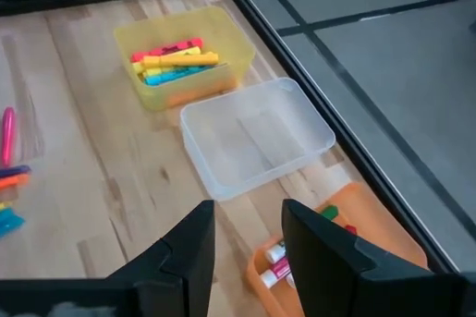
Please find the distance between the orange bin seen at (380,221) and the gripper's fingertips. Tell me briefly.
The orange bin seen at (380,221) sits 34.2 cm from the gripper's fingertips.
